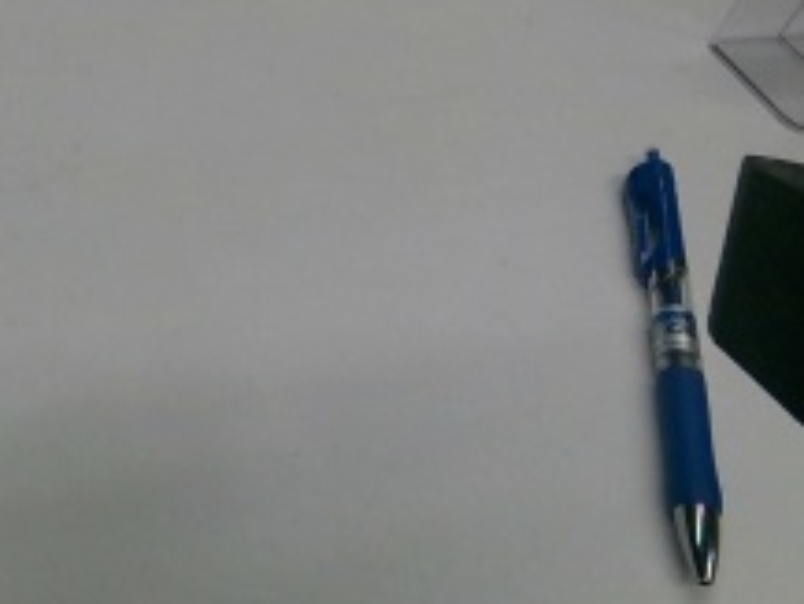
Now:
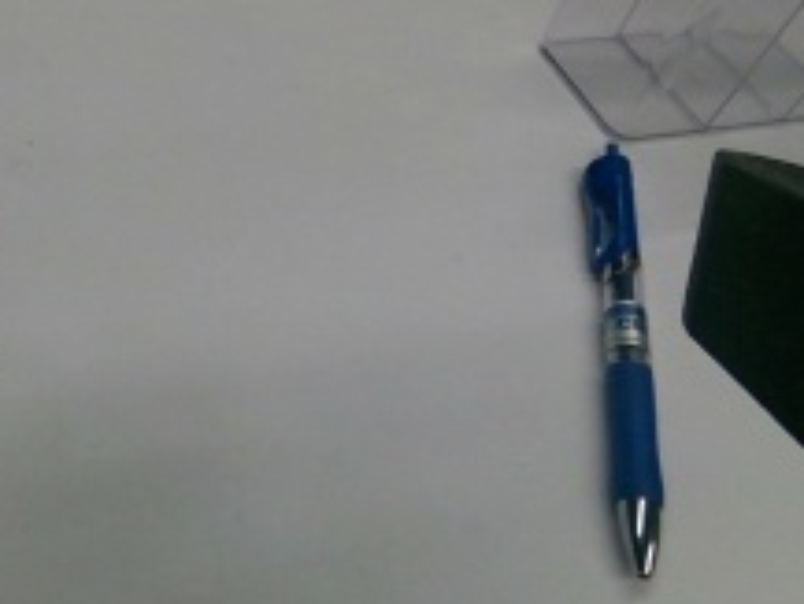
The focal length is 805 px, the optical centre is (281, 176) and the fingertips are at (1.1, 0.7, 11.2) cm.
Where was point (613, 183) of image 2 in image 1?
[656, 188]
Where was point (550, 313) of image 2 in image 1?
[601, 318]
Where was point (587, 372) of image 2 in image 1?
[638, 378]
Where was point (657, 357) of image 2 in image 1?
[708, 363]
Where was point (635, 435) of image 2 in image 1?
[689, 441]
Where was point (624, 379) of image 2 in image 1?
[675, 385]
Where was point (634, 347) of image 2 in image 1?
[685, 353]
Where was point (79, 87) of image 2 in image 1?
[121, 93]
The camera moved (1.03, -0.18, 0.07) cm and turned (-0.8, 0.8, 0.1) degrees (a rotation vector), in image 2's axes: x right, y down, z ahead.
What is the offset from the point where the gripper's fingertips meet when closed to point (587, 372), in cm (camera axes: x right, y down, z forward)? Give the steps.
Match in image 1: (638, 378)
Lens distortion: small
Corrected for the turn = (638, 378) rotated by (0.8, -0.8, -0.1) degrees = (624, 364)
Disparity in x = 624 - 587 = 37 px
Pixels from centre = 624 - 281 = 343 px
Depth = (focal length * move right - pixels from centre * move ahead) / disparity = (805 * 1.03 - 343 * 0.07) / 37 = (829.15 - 24.01) / 37 = 805.14 / 37 = 21.8 cm
Right of the camera = (x - centre x) * depth / focal length = (587 - 281) * 21.8 / 805 = 8.3 cm
Down from the camera = (y - centre y) * depth / focal length = (372 - 176) * 21.8 / 805 = 5.3 cm
Offset = (right, down, depth) - fingertips = (8.3, 5.3, 21.8) - (1.1, 0.7, 11.2) = (7.2, 4.6, 10.6) cm
Between the fingers? no
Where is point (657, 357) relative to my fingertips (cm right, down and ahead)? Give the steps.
Match in image 1: (708, 363)
Lens distortion: small
Corrected for the turn = (708, 363) rotated by (0.8, -0.8, -0.1) degrees = (693, 349)
Disparity in x = 693 - 657 = 36 px
Pixels from centre = 693 - 281 = 412 px
Depth = (focal length * move right - pixels from centre * move ahead) / disparity = (805 * 1.03 - 412 * 0.07) / 36 = (829.15 - 28.84) / 36 = 800.31 / 36 = 22.2 cm
Right of the camera = (x - centre x) * depth / focal length = (657 - 281) * 22.2 / 805 = 10.4 cm
Down from the camera = (y - centre y) * depth / focal length = (357 - 176) * 22.2 / 805 = 5.0 cm
Offset = (right, down, depth) - fingertips = (10.4, 5.0, 22.2) - (1.1, 0.7, 11.2) = (9.3, 4.3, 11.0) cm
Between the fingers? no
